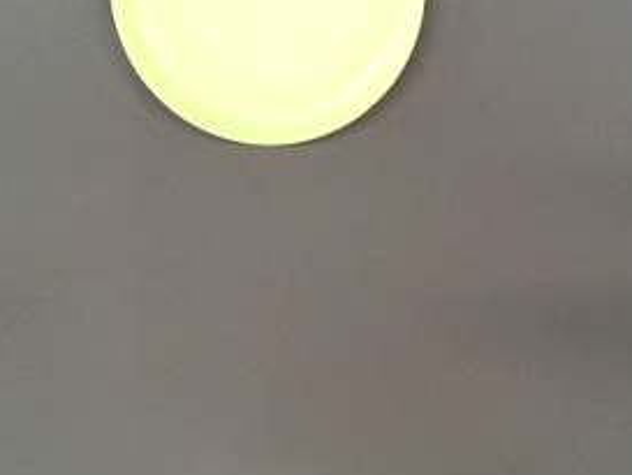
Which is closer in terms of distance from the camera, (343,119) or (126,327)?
(343,119)

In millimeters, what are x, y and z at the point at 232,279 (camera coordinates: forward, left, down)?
(598, 55, 27)

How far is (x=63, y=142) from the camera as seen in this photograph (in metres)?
0.574

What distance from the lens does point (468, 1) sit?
542 millimetres

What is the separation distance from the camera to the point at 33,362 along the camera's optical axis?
618 mm

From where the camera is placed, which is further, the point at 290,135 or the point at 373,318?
the point at 373,318

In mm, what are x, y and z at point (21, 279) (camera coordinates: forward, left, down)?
(601, 195, 27)

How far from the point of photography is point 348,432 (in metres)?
0.628

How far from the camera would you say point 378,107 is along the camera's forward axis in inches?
22.16

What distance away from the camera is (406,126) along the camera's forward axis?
566mm

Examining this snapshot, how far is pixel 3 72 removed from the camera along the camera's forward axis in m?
0.562

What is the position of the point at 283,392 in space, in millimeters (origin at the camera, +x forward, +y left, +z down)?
(621, 22, 106)

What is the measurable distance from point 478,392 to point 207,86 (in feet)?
0.905

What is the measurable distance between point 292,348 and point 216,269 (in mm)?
75

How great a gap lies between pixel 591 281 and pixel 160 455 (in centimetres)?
32.1

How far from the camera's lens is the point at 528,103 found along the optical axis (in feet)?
1.835

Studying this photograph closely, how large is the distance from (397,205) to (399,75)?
0.084 meters

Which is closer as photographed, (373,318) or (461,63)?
(461,63)

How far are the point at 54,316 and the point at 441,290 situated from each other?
260mm

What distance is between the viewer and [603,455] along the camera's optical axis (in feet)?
2.066
